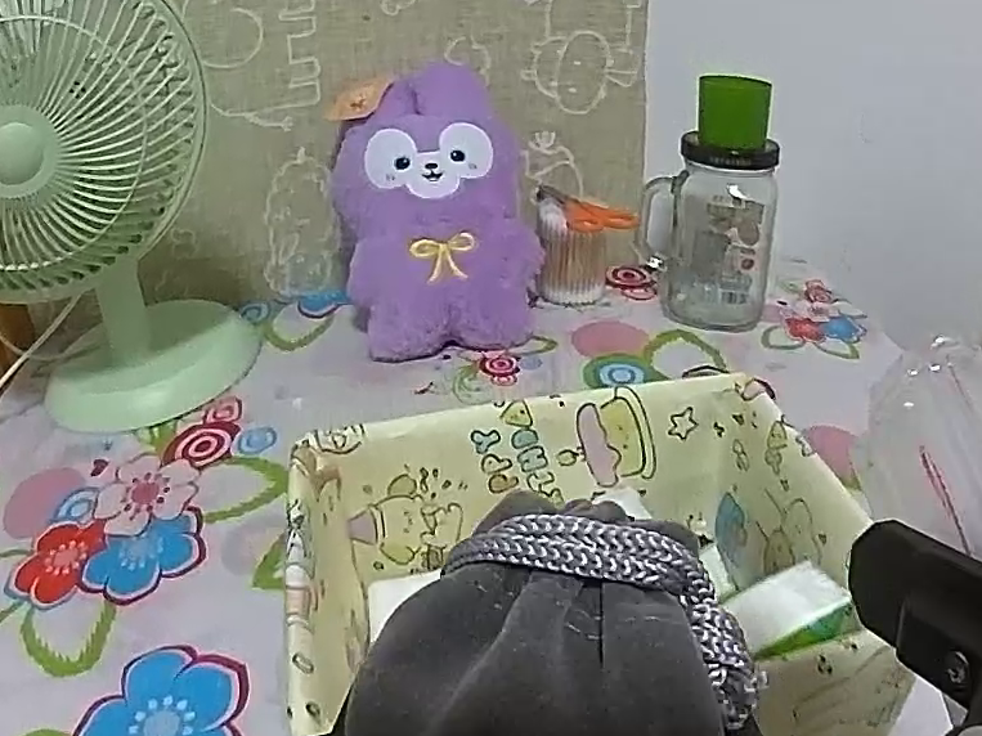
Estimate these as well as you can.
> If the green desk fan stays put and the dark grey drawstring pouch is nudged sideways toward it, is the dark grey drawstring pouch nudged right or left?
left
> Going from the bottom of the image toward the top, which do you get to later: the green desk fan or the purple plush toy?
the green desk fan
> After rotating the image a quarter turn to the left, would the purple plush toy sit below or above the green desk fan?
above
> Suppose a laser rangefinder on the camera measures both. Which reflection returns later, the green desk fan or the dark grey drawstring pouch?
the green desk fan
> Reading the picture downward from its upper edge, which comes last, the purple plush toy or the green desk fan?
the purple plush toy
